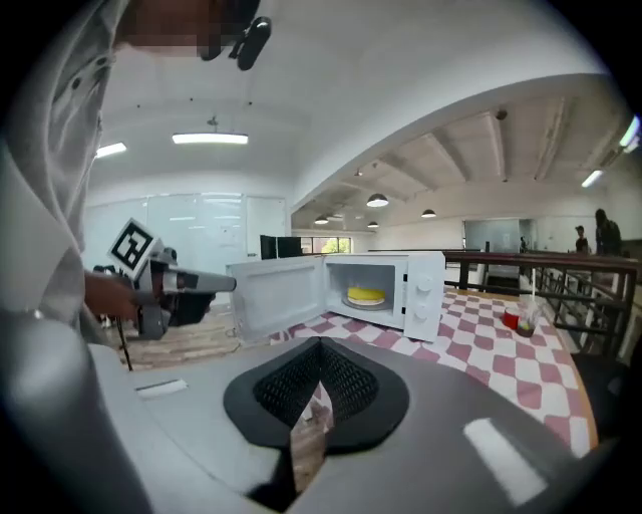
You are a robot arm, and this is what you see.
### From this vantage point, how far off is pixel (441, 237)?
4.45 meters

### how far is it the corn near (364, 296) to pixel (437, 300)
0.30 meters

### Depth to the corn near (364, 296), please.
0.59 meters

### What's the z-distance of pixel (437, 300) from the camera?
0.32 meters

### So how far away from us is pixel (380, 212) in this picture?
5.61 meters

### Would you say pixel (357, 394) or pixel (220, 223) is farther from the camera?
Pixel (220, 223)

### What's the camera depth reading for pixel (303, 228)?
5.16 meters

### Give me the depth of pixel (184, 200).
2.40 meters

